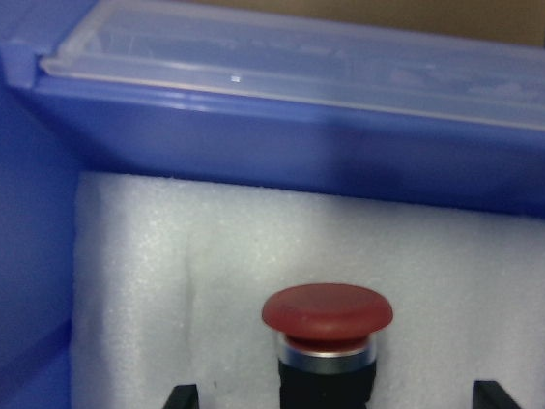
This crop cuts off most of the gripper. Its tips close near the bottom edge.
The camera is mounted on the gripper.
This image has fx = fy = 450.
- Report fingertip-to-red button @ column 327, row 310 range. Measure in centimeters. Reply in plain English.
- Straight-line range from the fingertips to the red button @ column 327, row 310: 4.5 cm.
